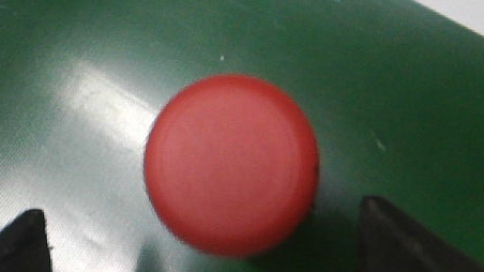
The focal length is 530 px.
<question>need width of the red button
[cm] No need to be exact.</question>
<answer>4 centimetres</answer>
